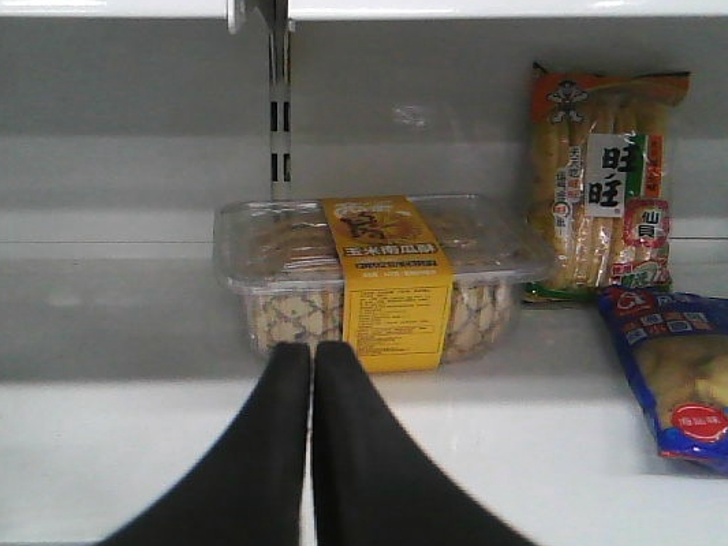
Looking at the picture, what's the actual width of the yellow label in cm? -> Approx. 7 centimeters
Report the depth value at the yellow label. Report lengths in cm. -> Approx. 44 centimeters
